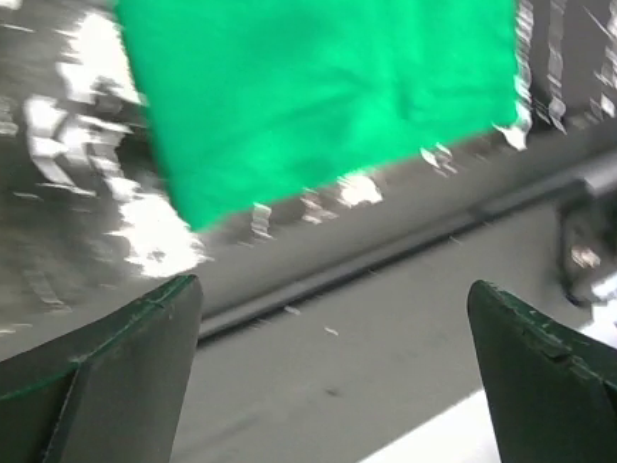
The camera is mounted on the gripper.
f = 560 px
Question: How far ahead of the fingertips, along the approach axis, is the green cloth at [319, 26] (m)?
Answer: approximately 0.140m

